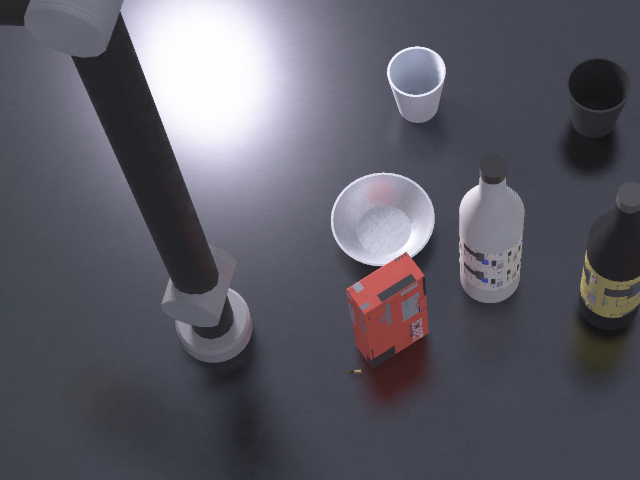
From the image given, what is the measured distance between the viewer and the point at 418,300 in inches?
73.13

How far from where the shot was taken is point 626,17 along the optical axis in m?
2.141

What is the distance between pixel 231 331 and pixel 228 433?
0.127 m

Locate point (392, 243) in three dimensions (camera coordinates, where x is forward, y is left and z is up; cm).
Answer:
(202.1, -9.4, -0.5)

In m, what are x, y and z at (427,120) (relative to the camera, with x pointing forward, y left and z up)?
(2.098, -0.144, 0.161)

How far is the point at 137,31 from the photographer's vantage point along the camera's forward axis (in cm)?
220.0

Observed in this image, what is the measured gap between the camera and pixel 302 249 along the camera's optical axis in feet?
6.671

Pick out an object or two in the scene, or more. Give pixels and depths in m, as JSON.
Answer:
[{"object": "bottle", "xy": [491, 234], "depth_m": 1.805}]

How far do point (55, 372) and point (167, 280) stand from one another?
0.609ft

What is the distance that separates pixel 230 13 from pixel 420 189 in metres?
0.405

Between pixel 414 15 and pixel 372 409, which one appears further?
pixel 414 15

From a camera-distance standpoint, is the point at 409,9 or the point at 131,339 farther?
the point at 409,9

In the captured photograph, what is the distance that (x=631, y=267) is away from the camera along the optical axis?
178.1 cm

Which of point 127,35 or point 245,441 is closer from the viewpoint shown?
point 127,35

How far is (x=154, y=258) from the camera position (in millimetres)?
2046

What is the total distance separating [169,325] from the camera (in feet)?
6.573

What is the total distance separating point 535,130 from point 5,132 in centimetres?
72.3

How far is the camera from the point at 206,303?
5.992 ft
